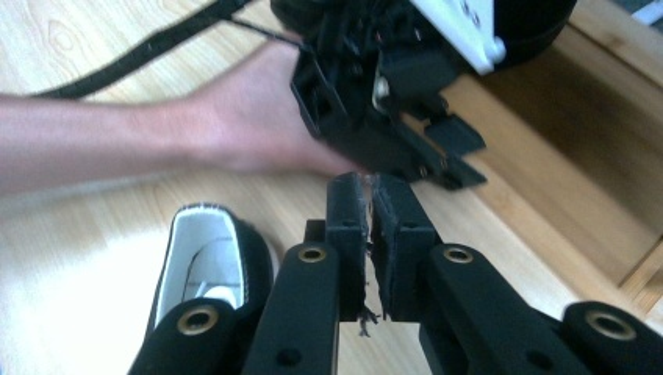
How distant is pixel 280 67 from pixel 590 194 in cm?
24.7

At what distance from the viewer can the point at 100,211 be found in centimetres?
24.6

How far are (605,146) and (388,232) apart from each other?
0.291 m

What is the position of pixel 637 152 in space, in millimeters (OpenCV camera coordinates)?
(249, -28, 274)

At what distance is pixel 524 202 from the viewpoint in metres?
0.247

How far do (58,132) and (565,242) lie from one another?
32.8cm

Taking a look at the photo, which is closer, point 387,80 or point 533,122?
point 387,80

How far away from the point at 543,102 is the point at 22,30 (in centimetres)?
47.6

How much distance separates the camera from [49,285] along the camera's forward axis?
0.224 m

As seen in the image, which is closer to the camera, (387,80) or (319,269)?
(319,269)

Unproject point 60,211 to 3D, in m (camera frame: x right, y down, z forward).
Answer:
(-0.197, 0.018, 0.245)

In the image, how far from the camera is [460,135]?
222mm

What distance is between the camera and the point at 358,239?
3.08 inches

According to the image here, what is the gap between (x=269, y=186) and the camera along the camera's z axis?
0.846ft

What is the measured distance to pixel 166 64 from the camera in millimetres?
304

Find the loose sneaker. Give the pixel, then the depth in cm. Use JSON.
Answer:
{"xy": [205, 264], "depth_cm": 22.2}

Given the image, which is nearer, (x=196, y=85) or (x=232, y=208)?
(x=232, y=208)

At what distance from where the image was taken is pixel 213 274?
0.222m
